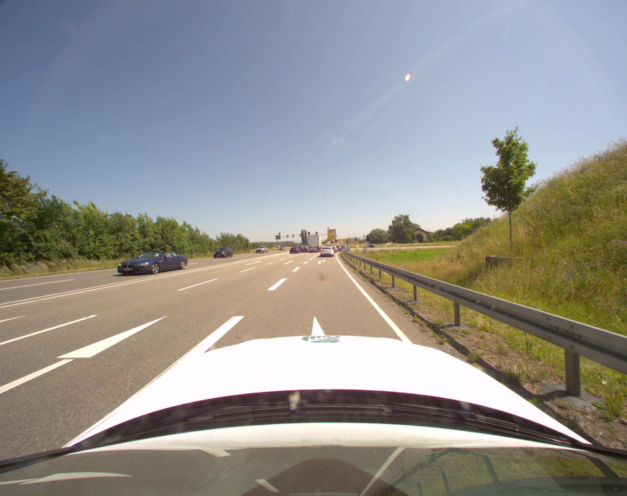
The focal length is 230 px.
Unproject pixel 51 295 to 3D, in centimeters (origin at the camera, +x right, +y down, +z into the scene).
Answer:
(-917, 165, 809)

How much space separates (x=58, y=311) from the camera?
19.5 feet

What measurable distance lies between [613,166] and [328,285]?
12.2 meters

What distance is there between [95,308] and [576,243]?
13329mm

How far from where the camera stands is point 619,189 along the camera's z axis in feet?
23.7

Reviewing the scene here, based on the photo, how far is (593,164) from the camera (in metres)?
9.82

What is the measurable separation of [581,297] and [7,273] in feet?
91.1

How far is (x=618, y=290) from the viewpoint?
444 centimetres

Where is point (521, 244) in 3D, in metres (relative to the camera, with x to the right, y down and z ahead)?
(8.08, -0.06, 9.33)

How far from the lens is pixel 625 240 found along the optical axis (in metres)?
5.46

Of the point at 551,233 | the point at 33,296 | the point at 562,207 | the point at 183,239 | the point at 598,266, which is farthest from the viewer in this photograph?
the point at 183,239

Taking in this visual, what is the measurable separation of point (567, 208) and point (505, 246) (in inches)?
100

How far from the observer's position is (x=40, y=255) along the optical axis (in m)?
17.5

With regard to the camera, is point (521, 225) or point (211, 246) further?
point (211, 246)

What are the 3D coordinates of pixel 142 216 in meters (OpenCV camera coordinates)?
(-22.04, -3.68, 29.50)

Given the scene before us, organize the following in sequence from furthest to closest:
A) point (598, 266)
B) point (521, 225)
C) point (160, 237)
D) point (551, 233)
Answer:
point (160, 237)
point (521, 225)
point (551, 233)
point (598, 266)

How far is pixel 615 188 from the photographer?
7.29 meters

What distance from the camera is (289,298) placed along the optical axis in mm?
6862

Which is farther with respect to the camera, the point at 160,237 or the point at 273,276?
the point at 160,237

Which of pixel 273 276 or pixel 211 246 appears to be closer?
pixel 273 276

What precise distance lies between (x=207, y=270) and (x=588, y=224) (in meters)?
17.7

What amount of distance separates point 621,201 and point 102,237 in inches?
1314

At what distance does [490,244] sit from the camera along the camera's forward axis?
39.7 ft
